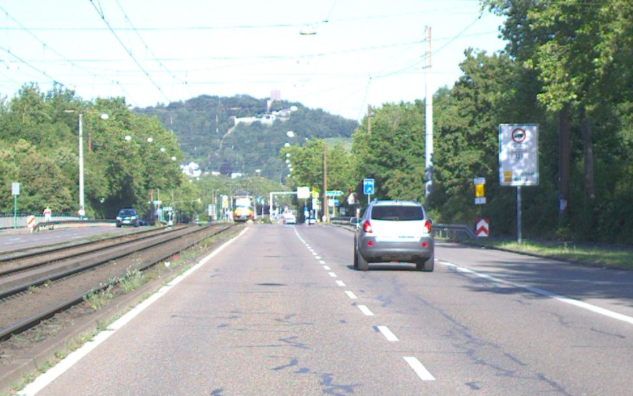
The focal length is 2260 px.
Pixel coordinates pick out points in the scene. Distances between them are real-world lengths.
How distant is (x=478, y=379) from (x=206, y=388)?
2725mm

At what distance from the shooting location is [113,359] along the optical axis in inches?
855

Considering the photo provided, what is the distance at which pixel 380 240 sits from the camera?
184 feet

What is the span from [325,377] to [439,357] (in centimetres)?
296

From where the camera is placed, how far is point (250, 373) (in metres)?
20.2

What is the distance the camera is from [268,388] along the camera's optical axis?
60.9 feet

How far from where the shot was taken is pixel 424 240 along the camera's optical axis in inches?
2090

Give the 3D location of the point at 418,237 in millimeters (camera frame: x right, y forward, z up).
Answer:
(2399, 53140, -918)

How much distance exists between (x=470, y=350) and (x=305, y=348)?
5.75ft

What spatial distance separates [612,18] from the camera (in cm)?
7704

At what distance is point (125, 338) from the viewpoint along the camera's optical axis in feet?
82.4

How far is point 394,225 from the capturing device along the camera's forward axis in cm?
5324

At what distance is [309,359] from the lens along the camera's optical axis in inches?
872

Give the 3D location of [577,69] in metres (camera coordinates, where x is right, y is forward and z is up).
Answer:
(8.71, 75.77, 4.27)

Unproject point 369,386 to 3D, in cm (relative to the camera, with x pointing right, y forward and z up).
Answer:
(45, 1904, -158)
